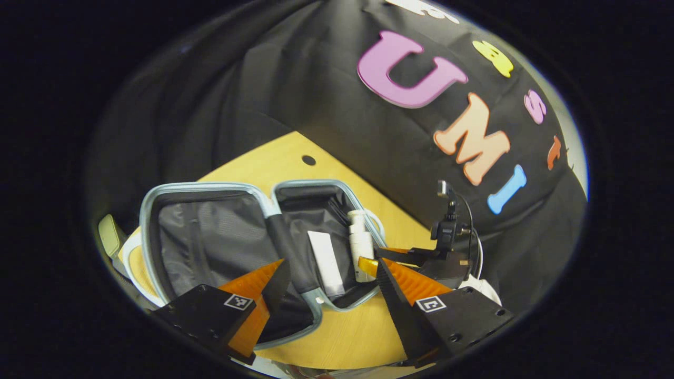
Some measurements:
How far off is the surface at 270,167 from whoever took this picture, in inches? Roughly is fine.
About 18 inches.
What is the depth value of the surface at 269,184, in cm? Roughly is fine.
About 41 centimetres.
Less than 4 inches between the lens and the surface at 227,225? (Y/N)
N.
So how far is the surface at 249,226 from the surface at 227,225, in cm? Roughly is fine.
About 4 centimetres.
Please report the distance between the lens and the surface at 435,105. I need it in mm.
About 421 millimetres.
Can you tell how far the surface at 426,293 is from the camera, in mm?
About 76 millimetres.
